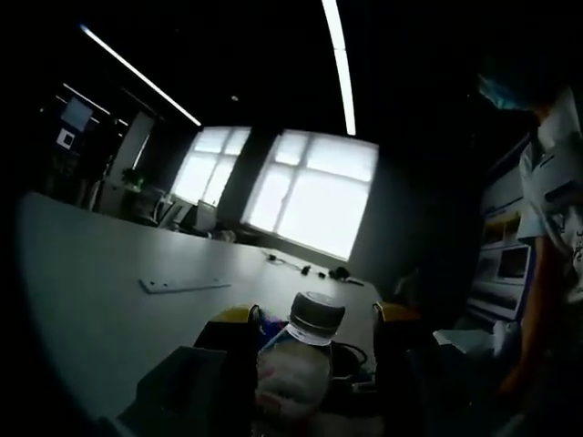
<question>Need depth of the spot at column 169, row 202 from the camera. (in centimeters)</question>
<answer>around 257.9 centimeters</answer>
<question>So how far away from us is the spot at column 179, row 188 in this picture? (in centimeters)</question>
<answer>around 340.3 centimeters</answer>
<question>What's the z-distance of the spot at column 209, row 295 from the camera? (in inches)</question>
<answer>around 15.8 inches</answer>
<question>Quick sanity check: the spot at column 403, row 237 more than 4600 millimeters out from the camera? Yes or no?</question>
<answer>no</answer>
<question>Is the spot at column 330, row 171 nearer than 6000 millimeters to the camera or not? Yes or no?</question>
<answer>yes</answer>
